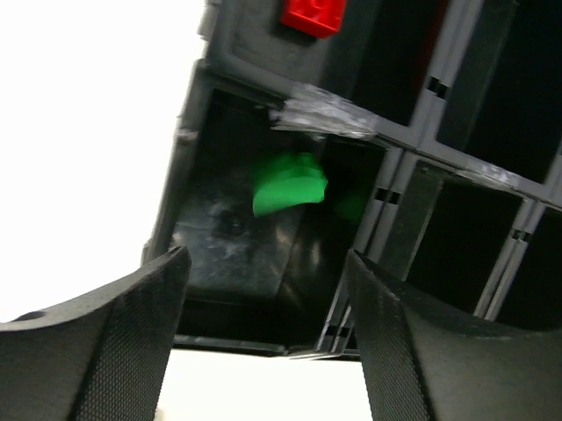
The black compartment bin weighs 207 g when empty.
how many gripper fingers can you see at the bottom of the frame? two
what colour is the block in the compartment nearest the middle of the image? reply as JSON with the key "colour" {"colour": "green"}
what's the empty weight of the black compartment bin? The black compartment bin weighs 207 g when empty.
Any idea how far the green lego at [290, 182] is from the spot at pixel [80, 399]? 16.6 cm
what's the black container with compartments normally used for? sorting and storing small items
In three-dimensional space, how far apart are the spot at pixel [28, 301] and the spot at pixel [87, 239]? 5.6 cm
